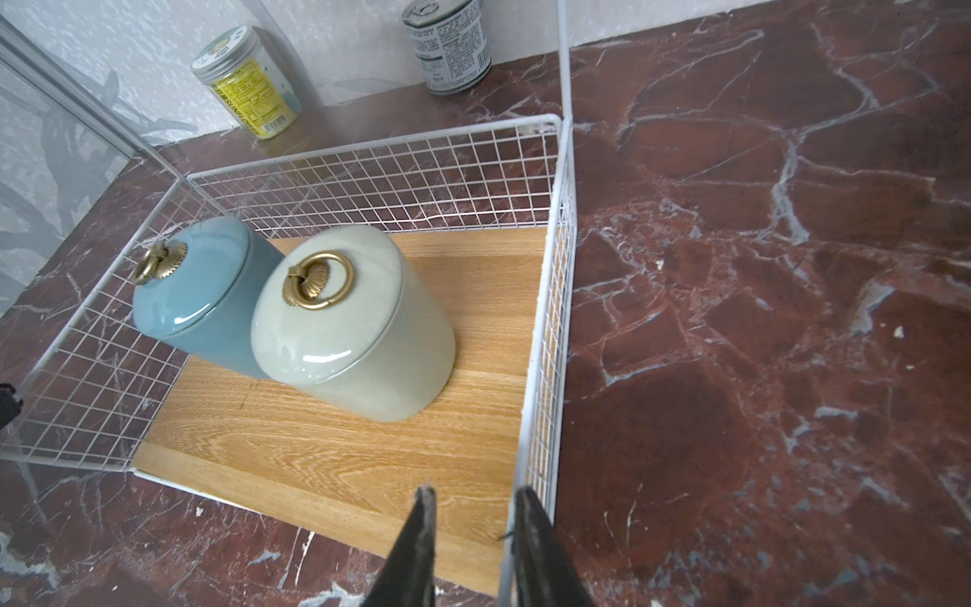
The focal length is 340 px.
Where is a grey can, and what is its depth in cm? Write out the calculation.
Location: (443, 24)
Edge pixels: (414, 50), (485, 36)
Apparent size = sqrt((485 - 414)^2 + (50 - 36)^2) = 72 px
Real size ≈ 7.0 cm
Distance from the camera = focal length * real size / apparent size = 340 * 7.0 / 72 = 33.1 cm
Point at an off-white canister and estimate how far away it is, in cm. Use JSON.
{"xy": [352, 327], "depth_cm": 13.7}
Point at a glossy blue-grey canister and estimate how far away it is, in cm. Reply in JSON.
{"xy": [200, 274], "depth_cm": 17.4}
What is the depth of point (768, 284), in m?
0.18
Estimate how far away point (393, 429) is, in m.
0.19
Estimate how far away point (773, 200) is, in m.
0.20
